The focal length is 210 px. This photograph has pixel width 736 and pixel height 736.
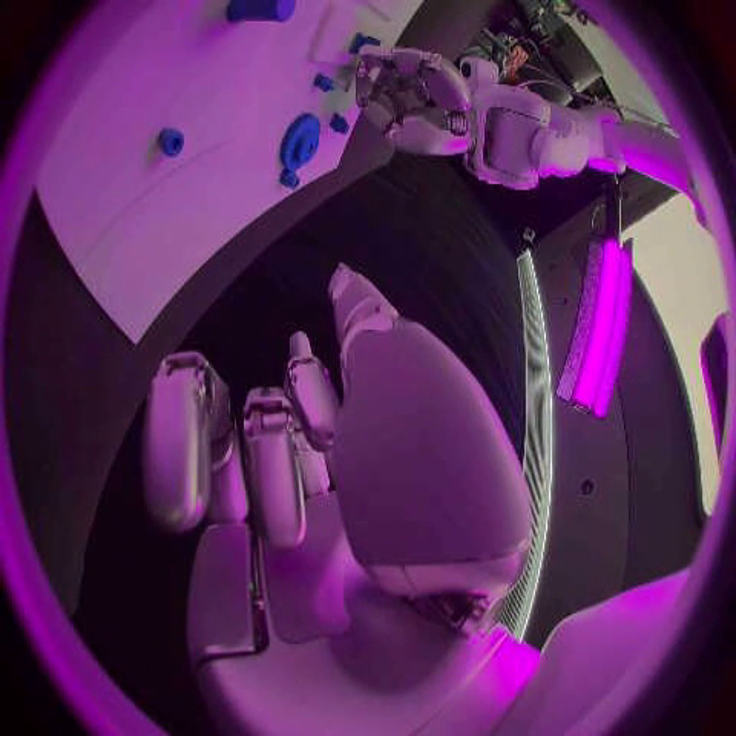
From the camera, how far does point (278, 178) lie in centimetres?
21.1

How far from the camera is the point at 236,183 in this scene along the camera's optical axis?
0.511 ft

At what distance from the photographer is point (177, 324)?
20.1 cm

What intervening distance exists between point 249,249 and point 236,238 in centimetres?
5.0

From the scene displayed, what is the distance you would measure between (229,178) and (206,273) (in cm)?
10.9

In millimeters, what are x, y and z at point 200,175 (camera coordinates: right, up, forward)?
(-129, 123, 109)

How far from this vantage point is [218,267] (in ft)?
0.751

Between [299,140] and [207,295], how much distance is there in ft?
0.667

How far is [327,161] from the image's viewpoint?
0.284 metres

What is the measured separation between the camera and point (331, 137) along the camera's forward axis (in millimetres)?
239

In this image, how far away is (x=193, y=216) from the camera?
132 millimetres

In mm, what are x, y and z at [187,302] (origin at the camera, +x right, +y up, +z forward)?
(-217, 65, 202)

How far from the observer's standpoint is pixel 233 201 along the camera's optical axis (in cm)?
17.0

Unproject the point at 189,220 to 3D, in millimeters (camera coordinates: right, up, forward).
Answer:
(-153, 105, 129)

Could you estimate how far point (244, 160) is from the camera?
0.466 feet
